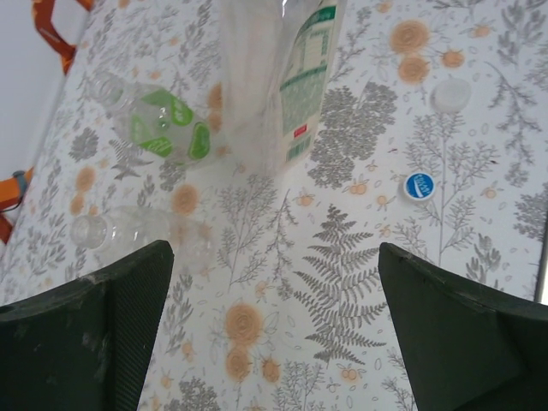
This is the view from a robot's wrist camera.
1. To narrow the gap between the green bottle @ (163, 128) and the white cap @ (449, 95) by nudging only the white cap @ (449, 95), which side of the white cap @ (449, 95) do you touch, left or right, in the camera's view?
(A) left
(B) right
B
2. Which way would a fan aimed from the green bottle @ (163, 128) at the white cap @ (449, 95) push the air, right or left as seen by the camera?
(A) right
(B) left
A
